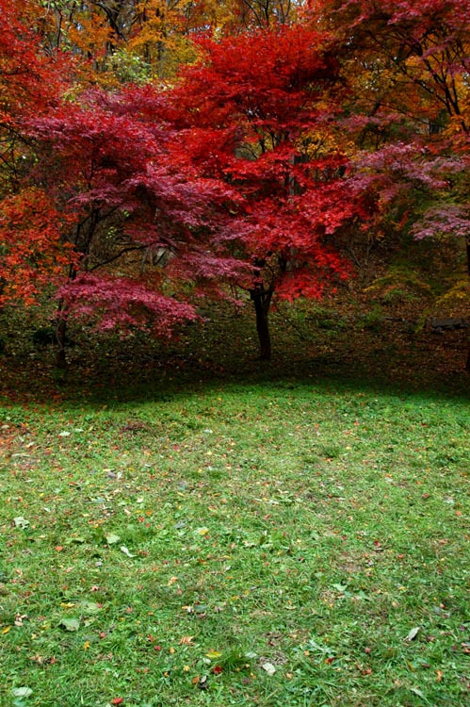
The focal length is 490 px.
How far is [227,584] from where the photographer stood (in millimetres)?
3326

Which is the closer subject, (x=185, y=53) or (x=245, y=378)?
(x=245, y=378)

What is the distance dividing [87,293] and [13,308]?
5.97 meters

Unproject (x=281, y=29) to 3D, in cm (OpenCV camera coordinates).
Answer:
(83, -579, 882)

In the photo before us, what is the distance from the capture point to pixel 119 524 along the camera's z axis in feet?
13.5

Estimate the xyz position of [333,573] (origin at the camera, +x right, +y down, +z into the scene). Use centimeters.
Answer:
(70, 156, 351)

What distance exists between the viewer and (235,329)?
43.1 ft

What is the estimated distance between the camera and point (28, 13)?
8.32 m

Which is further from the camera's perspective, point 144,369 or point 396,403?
point 144,369

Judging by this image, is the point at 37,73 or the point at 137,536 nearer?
the point at 137,536

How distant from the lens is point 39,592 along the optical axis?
3158 mm

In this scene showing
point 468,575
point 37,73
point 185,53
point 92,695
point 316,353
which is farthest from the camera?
point 185,53

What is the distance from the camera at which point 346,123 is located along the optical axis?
8281 mm

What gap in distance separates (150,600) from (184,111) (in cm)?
826

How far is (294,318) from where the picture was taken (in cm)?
1440

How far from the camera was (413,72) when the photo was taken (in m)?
9.23

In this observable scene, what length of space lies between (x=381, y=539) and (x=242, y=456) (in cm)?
212

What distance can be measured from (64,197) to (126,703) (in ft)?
24.0

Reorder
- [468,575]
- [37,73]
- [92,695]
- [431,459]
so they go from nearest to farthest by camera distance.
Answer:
[92,695] → [468,575] → [431,459] → [37,73]

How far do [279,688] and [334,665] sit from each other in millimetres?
355

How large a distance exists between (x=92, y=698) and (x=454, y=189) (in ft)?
27.1

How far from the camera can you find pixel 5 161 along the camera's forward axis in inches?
316

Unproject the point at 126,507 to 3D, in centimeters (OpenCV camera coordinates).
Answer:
(-97, 137, 440)
